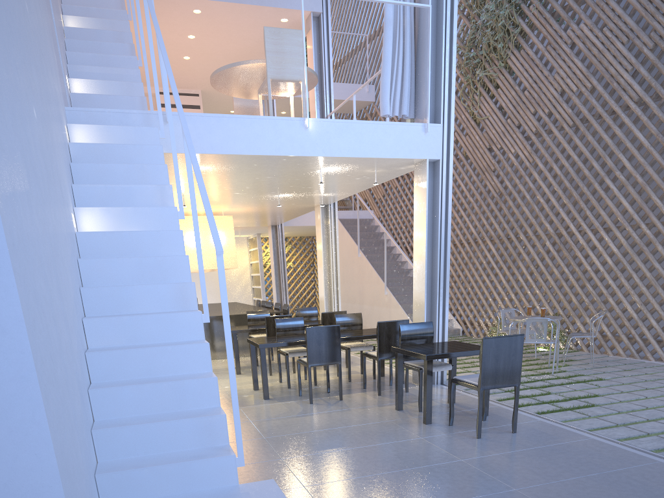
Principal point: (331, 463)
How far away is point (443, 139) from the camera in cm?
284

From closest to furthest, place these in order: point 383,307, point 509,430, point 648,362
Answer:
1. point 509,430
2. point 648,362
3. point 383,307

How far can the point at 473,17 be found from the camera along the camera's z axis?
466cm

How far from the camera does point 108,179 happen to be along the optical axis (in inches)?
83.7

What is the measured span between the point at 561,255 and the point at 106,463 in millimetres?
6035

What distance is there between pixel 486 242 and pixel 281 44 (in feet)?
10.0

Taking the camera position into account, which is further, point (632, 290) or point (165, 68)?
point (632, 290)

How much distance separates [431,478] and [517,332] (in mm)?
2573

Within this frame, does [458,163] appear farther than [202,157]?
Yes

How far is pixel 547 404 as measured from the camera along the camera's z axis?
106 inches

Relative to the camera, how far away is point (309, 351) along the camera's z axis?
284 centimetres

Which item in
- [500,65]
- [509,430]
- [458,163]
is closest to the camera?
[509,430]

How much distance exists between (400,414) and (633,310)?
2353 mm

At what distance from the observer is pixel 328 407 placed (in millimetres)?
2847

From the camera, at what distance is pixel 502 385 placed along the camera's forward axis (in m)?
2.17

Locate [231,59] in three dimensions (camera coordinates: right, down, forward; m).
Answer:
(-0.92, -3.70, 4.88)

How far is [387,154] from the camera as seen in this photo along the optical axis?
2.77 metres

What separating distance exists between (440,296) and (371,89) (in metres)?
4.62

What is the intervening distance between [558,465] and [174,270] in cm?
153

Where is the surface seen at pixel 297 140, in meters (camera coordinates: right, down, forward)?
(-0.17, -1.58, 2.61)

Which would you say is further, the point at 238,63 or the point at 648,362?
the point at 648,362

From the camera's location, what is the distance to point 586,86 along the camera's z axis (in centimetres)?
386

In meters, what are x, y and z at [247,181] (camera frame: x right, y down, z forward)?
(-0.52, -1.74, 3.29)
